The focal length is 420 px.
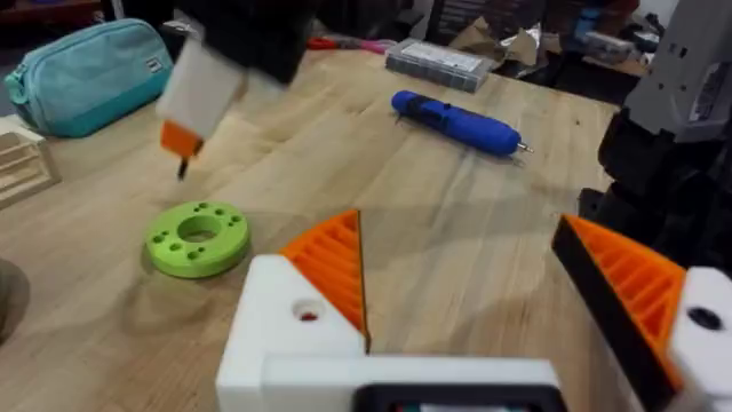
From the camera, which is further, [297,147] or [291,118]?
[291,118]

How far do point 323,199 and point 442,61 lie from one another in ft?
1.549

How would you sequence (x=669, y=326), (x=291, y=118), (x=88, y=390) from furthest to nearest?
1. (x=291, y=118)
2. (x=88, y=390)
3. (x=669, y=326)

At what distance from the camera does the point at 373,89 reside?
745 millimetres

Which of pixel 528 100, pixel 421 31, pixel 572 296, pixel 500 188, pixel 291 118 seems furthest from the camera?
pixel 421 31

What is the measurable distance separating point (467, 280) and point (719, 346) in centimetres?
28.6

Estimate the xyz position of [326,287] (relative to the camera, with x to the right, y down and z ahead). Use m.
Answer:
(-0.014, 0.030, 0.160)

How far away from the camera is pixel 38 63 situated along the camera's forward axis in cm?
46.8

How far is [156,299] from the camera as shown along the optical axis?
1.111 ft

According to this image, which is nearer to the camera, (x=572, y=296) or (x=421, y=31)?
(x=572, y=296)

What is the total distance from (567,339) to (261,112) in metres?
0.491

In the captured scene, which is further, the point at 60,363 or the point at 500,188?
the point at 500,188

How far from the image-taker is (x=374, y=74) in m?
0.804

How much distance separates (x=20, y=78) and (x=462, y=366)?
1.851 feet

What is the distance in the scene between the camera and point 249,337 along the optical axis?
0.431 feet

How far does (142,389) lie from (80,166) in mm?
303

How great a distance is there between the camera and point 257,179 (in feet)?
1.598

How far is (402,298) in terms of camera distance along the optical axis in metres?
0.373

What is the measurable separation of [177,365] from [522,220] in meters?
0.384

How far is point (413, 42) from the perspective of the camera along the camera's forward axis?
2.903ft

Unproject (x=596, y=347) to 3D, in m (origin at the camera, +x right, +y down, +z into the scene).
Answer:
(0.200, 0.117, 0.355)

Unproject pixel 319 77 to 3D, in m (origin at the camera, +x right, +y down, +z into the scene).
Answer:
(-0.078, -0.242, 0.759)

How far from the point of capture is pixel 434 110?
0.623 m
